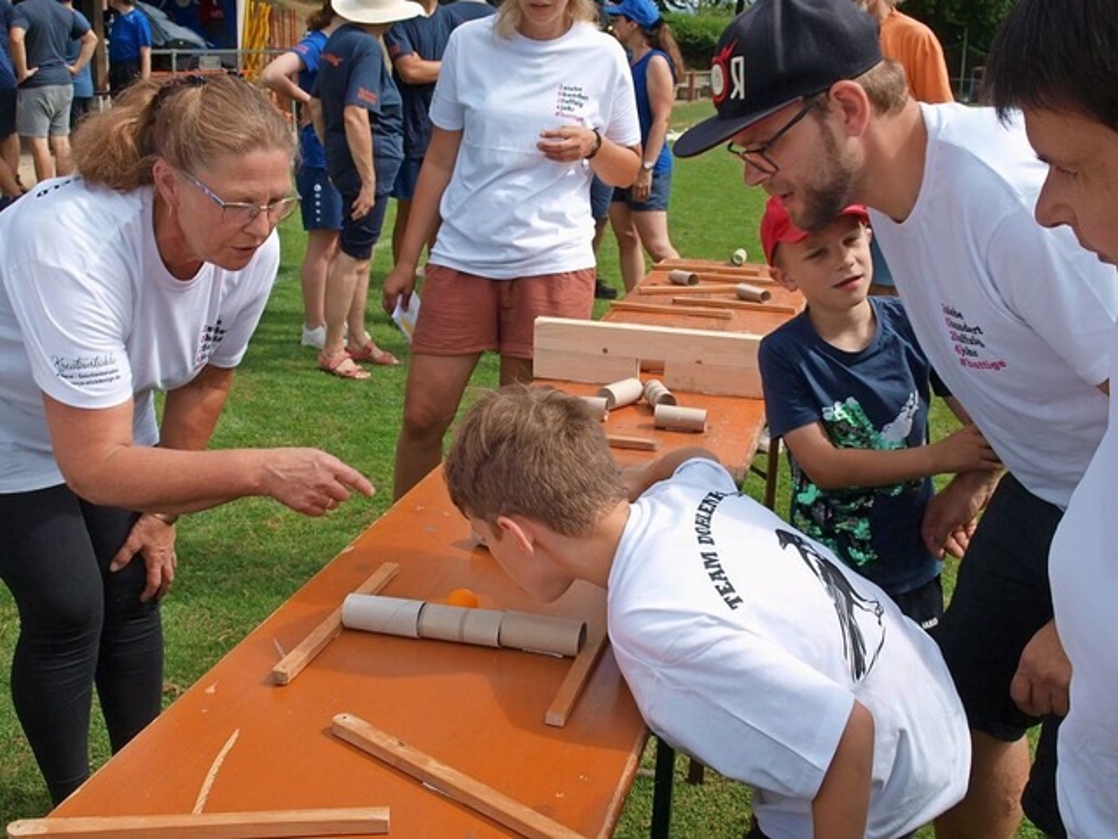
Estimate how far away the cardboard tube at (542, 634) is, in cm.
205.7
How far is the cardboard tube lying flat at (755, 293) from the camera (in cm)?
458.2
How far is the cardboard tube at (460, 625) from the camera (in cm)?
206.2
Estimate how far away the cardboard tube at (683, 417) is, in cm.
315.6
